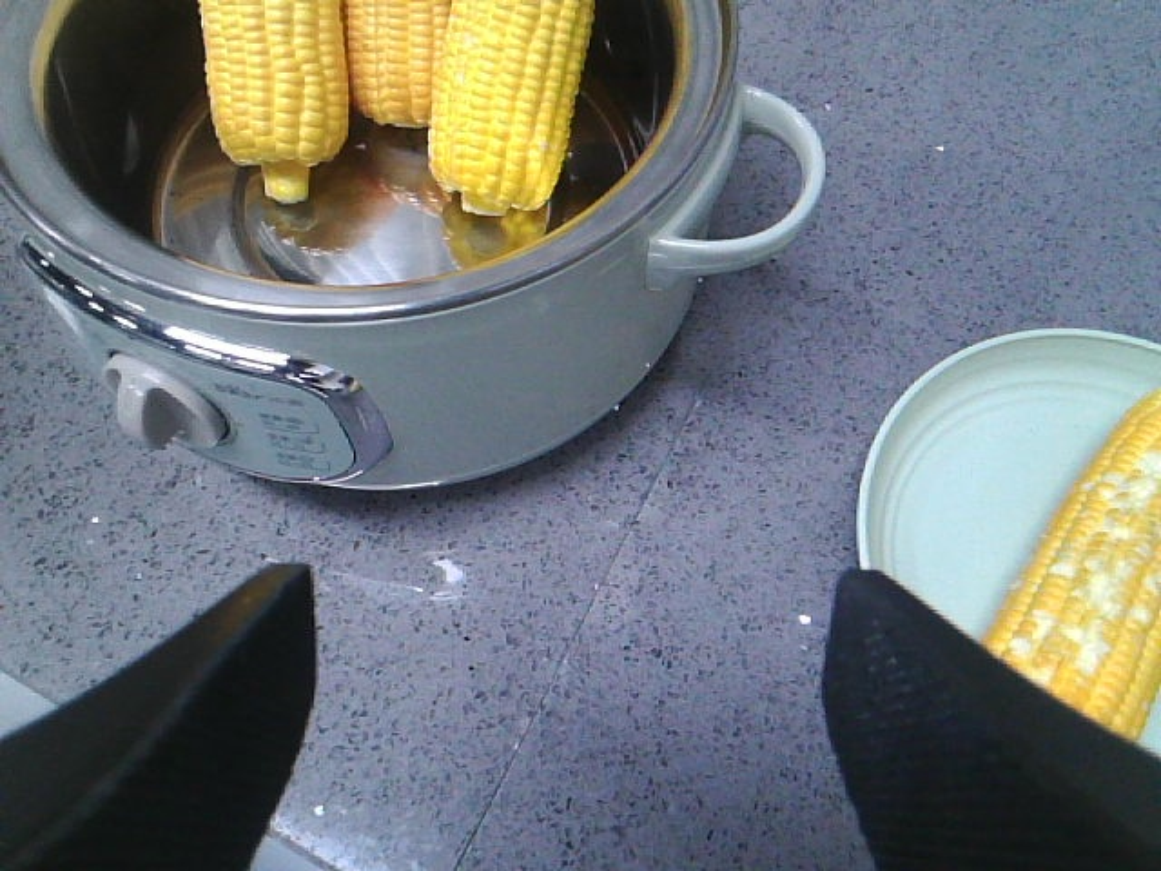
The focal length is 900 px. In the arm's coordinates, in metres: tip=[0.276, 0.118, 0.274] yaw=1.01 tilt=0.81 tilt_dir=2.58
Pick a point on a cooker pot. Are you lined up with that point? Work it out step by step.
Cooker pot: pixel (340, 349)
Going straight down, the gripper lands at: (569, 757)
Offset right in the image ~ -0.065 m
Offset up in the image ~ 0.095 m
Image right, in the arm's axes = (cos(yaw), sin(yaw)) = (cos(1.01), sin(1.01)) = (0.532, 0.847)
Image up, in the arm's axes = (-sin(yaw), cos(yaw)) = (-0.847, 0.532)
Move = offset right * image right + offset up * image up = -0.065 * (0.532, 0.847) + 0.095 * (-0.847, 0.532) = (-0.115, -0.005) m
New position = tip + move = (0.276, 0.118) + (-0.115, -0.005) = (0.161, 0.113) m
Distance to move = sqrt((-0.115)**2 + (-0.005)**2) = 0.115 m
Lined up (within 0.02 m)? 0.115 >= 0.02, so no
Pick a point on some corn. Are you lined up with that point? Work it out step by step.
Corn: pixel (510, 71)
Going straight down, the gripper lands at: (569, 757)
Offset right in the image ~ -0.023 m
Offset up in the image ~ 0.208 m
Image right, in the arm's axes = (cos(yaw), sin(yaw)) = (cos(1.01), sin(1.01)) = (0.532, 0.847)
Image up, in the arm's axes = (-sin(yaw), cos(yaw)) = (-0.847, 0.532)
Move = offset right * image right + offset up * image up = -0.023 * (0.532, 0.847) + 0.208 * (-0.847, 0.532) = (-0.188, 0.091) m
New position = tip + move = (0.276, 0.118) + (-0.188, 0.091) = (0.088, 0.209) m
Distance to move = sqrt((-0.188)**2 + 0.091**2) = 0.209 m
Lined up (within 0.02 m)? 0.209 >= 0.02, so no
